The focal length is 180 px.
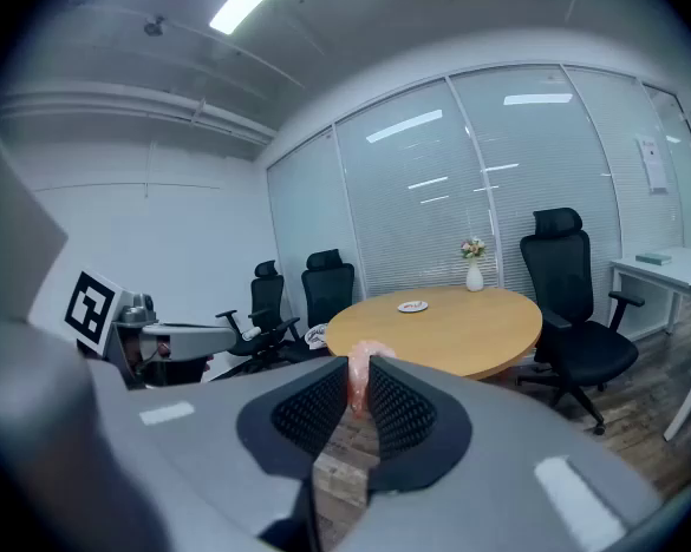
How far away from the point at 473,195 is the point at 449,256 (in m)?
0.459

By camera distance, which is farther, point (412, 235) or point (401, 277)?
point (401, 277)

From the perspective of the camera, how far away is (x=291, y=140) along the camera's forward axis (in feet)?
5.572

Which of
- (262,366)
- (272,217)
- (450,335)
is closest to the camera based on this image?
(450,335)

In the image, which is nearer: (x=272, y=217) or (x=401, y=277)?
(x=401, y=277)

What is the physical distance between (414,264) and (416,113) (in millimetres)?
1205

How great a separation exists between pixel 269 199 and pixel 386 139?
1.537 m

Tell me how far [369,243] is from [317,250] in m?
0.567

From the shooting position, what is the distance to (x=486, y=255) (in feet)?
3.260

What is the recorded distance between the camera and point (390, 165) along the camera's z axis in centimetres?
122.5

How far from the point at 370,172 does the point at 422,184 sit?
1.459ft

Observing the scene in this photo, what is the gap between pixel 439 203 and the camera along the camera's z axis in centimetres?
109.7

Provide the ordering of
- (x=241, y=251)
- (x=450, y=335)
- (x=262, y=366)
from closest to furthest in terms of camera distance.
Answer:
1. (x=450, y=335)
2. (x=262, y=366)
3. (x=241, y=251)

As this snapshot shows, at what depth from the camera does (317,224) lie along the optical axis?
170.4 cm

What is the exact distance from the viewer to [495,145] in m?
0.781

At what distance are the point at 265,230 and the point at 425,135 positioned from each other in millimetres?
1980

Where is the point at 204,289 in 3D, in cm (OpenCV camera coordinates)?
(-144.8, 14.8, 159.1)

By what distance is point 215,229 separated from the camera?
5.593 ft

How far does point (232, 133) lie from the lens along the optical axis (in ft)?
4.933

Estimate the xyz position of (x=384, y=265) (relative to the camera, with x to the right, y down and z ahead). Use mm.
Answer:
(318, -82, 1426)

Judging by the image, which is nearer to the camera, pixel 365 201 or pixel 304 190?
pixel 365 201

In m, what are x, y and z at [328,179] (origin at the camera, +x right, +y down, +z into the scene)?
(-0.164, -0.898, 1.538)

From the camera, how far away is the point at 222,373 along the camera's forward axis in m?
1.572
